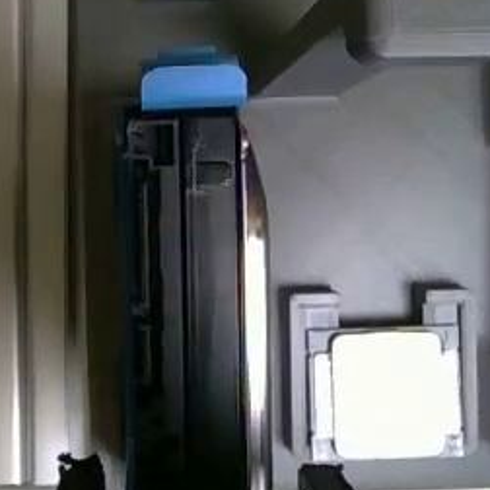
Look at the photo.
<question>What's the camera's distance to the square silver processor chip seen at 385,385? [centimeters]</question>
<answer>25.6</answer>
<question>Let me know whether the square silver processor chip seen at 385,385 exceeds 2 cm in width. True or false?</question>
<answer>true</answer>
